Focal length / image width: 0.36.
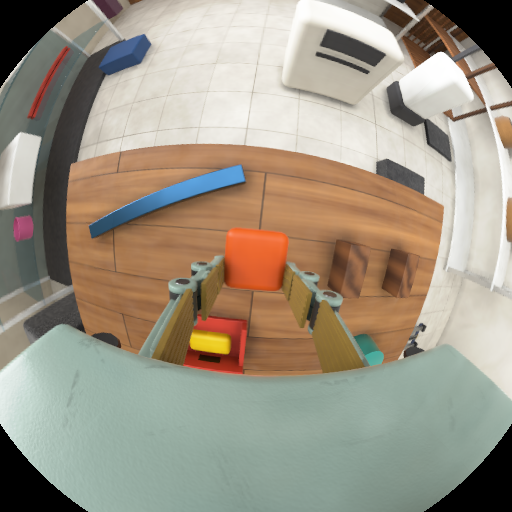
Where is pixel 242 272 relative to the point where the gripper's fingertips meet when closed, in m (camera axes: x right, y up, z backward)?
(-0.013, 0.006, -0.003)

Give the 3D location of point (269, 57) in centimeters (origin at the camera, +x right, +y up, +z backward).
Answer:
(9.8, 143.5, -77.2)

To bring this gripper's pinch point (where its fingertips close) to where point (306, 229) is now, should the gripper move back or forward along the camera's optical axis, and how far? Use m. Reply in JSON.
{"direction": "forward", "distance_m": 0.127}

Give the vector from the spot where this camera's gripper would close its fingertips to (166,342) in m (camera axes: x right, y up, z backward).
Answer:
(-0.034, -0.010, 0.136)

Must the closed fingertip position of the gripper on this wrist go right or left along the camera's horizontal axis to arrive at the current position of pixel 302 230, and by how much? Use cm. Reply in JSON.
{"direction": "right", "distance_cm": 8.6}

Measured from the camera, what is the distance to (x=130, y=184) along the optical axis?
29.5cm

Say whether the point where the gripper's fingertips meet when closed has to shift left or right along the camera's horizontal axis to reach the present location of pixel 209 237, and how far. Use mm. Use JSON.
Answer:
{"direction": "left", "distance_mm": 82}

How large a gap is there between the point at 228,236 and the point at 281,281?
78mm

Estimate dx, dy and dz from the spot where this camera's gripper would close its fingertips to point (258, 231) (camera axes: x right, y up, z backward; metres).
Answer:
(0.004, 0.051, 0.002)

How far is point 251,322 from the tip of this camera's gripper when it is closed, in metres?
0.202

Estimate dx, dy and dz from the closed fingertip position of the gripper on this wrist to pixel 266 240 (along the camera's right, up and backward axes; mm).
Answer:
(13, 41, 5)

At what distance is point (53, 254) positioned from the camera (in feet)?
3.245

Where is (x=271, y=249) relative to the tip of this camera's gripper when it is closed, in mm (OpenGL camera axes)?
(18, 31, 3)

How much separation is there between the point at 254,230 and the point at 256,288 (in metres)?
0.065

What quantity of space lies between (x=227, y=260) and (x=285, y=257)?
0.064m

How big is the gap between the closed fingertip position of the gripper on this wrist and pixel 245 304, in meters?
0.173

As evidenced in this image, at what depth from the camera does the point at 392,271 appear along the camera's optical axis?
0.326 meters

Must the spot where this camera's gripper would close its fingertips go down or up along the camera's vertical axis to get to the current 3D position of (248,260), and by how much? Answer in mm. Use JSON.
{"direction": "up", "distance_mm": 19}

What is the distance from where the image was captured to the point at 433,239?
337 millimetres

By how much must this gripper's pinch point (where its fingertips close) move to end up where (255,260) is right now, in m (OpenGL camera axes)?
(0.001, 0.019, 0.000)
